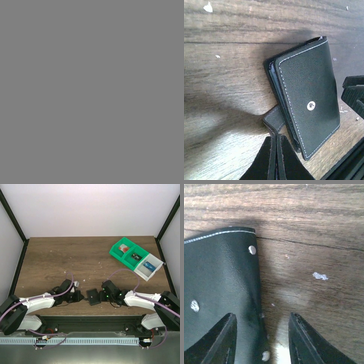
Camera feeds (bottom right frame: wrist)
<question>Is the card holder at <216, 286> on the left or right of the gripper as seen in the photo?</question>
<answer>Left.</answer>
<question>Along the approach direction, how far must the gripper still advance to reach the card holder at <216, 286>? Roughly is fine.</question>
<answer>Approximately 2 cm.</answer>
